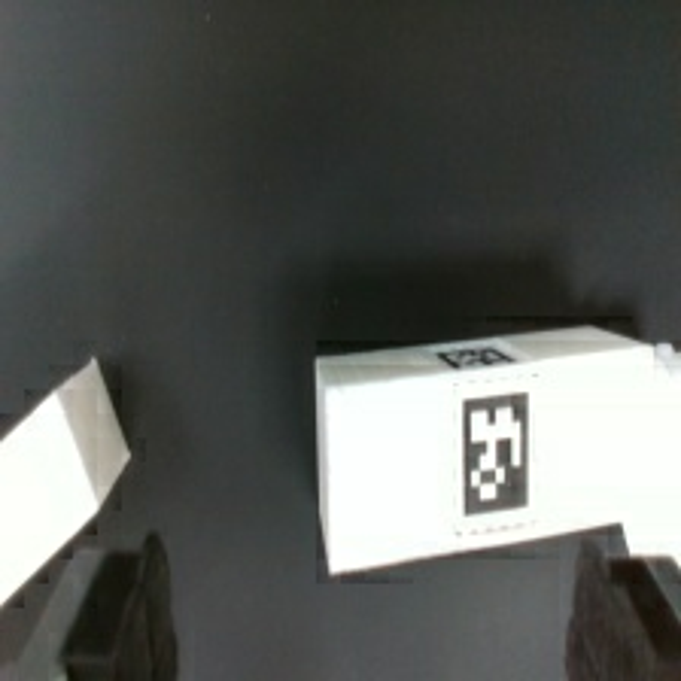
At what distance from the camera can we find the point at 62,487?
0.126m

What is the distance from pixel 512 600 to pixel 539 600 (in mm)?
11

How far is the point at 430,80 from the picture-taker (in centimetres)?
16.1

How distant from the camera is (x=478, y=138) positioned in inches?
6.51

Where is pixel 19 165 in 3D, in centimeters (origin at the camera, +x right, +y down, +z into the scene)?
(-9.5, -2.8, 14.0)

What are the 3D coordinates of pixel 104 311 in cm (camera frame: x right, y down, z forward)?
(-7.4, -0.4, 14.7)

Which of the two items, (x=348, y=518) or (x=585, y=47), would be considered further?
(x=585, y=47)

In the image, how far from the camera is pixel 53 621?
6.9 cm

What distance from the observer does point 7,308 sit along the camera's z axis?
142mm

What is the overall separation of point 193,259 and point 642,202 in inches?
6.38

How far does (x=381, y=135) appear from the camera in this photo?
6.26 inches

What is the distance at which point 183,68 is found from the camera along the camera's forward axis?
0.146 m

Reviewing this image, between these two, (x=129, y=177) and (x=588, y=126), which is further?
(x=588, y=126)

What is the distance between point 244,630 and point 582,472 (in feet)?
0.374

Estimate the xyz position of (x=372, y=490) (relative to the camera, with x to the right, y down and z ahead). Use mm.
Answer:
(8, 25, 137)

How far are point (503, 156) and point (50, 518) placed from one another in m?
0.152

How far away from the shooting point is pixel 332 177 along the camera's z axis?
0.157 metres

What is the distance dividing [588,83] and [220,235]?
0.132 meters

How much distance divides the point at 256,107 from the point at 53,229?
0.208 ft

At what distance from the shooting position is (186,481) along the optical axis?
0.157 m

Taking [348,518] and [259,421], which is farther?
[259,421]
